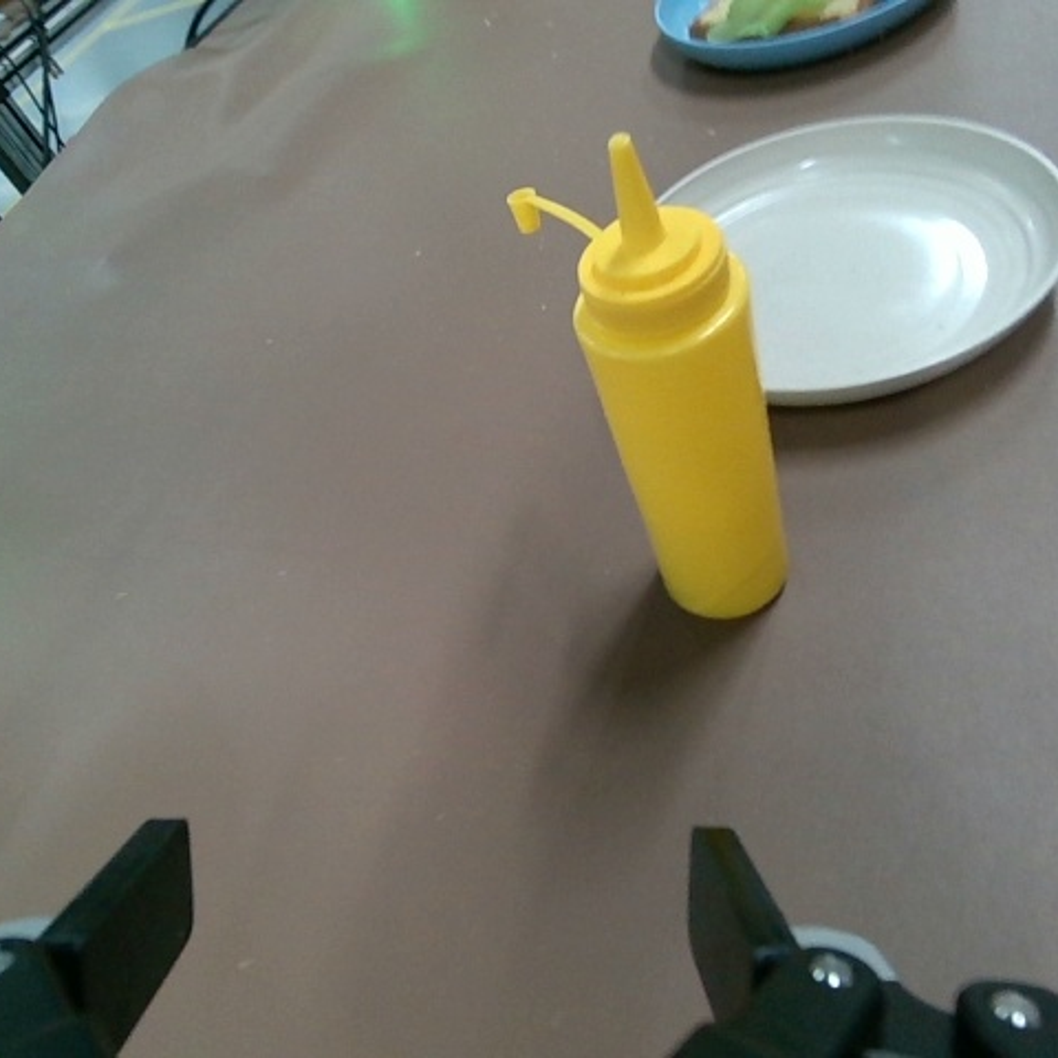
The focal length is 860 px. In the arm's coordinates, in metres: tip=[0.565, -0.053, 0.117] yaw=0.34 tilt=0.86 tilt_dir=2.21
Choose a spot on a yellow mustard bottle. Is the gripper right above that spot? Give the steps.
Yellow mustard bottle: pixel (662, 318)
Where the gripper would land: (601, 977)
Offset right in the image ≈ 0.061 m
Offset up in the image ≈ 0.116 m
Image right, in the arm's axes = (cos(yaw), sin(yaw)) = (cos(0.34), sin(0.34)) = (0.943, 0.333)
Image up, in the arm's axes = (-sin(yaw), cos(yaw)) = (-0.333, 0.943)
Move = offset right × image right + offset up × image up = 0.061 × (0.943, 0.333) + 0.116 × (-0.333, 0.943) = (0.019, 0.130) m
Goal = tip + move = (0.565, -0.053) + (0.019, 0.130) = (0.584, 0.077) m
Length of the move = √(0.019² + 0.130²) = 0.131 m
Lined up (within 0.02 m)? 0.131 ≥ 0.02, so no
